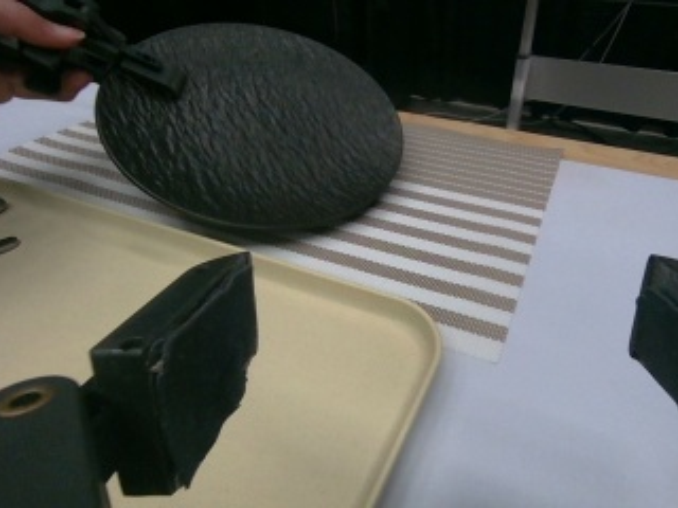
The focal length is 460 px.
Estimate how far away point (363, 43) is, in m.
1.559
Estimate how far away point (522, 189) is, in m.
0.356
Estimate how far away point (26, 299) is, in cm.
24.8
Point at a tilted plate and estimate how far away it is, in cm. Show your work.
Location: (251, 128)
Edge pixels: (98, 127), (401, 127)
Size in the image = 401 − 98 = 303 px
True size ≈ 21.5 cm
Distance from the camera = focal length × true size / size in the image = 460 × 21.5 / 303 = 32.6 cm
